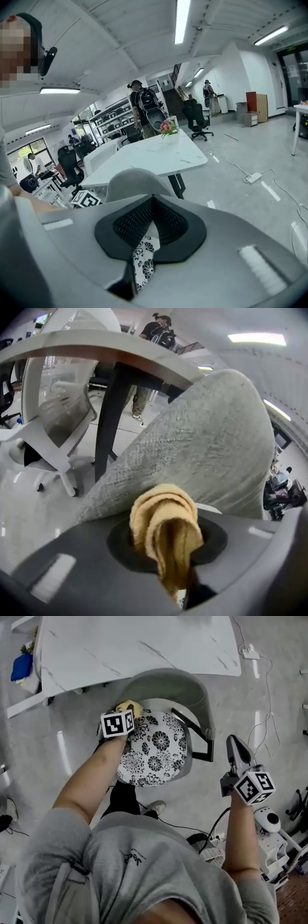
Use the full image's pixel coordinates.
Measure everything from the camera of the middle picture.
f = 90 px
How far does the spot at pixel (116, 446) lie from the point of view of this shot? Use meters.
Approximately 0.999m.
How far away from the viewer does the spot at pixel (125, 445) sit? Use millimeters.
Approximately 1058mm.
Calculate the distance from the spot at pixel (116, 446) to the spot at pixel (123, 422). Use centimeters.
Approximately 56.3cm.
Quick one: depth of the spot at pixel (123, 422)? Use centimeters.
Approximately 134.5cm.
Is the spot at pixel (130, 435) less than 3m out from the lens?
Yes.
